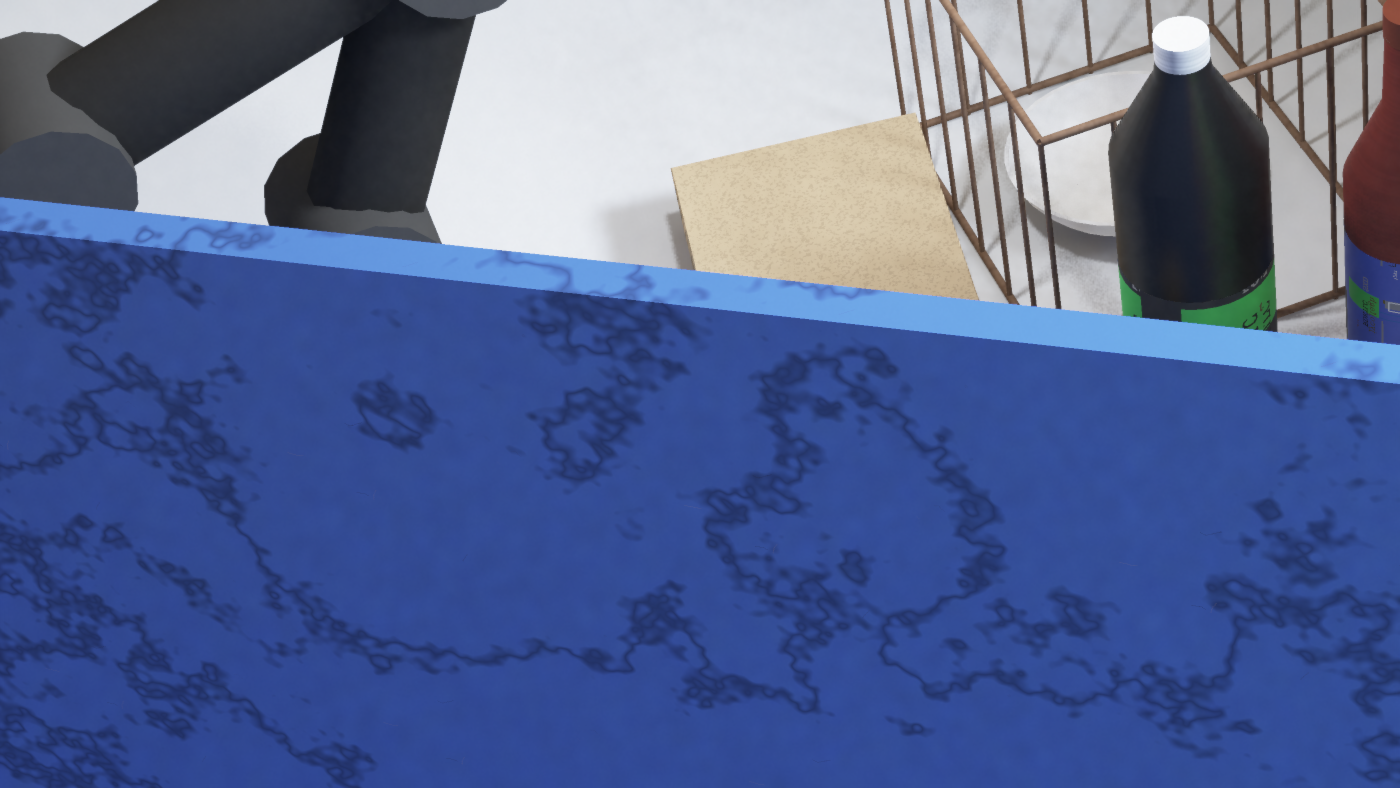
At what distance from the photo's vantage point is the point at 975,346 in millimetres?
1212

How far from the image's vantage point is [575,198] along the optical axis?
7.118 feet

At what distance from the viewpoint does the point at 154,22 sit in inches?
72.08

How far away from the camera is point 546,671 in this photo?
1.452m

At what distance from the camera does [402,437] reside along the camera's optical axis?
1363mm

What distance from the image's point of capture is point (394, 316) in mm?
1308

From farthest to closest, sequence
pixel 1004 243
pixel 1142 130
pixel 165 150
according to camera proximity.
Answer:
pixel 165 150 > pixel 1004 243 > pixel 1142 130

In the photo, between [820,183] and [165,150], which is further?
[165,150]

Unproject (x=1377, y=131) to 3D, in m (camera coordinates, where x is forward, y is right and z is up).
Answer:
(1.750, 0.372, 0.144)

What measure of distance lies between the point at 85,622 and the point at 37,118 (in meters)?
0.391

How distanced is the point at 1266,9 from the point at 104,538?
0.921m

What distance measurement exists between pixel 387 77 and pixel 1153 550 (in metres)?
0.744

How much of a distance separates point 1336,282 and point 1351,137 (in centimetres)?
15.6

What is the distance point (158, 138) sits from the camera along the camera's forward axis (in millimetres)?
1850

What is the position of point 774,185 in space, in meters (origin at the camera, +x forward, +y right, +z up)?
(2.062, 0.048, 0.135)

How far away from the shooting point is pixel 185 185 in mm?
2247

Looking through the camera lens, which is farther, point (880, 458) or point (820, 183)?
point (820, 183)

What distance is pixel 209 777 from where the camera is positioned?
63.39 inches

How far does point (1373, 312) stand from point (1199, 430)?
0.645 metres

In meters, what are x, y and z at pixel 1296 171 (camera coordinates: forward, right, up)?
(2.073, 0.388, 0.145)

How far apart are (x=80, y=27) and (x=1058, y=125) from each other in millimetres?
772

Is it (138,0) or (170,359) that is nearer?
(170,359)

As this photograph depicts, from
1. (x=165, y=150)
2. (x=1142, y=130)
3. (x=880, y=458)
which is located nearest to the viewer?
(x=880, y=458)
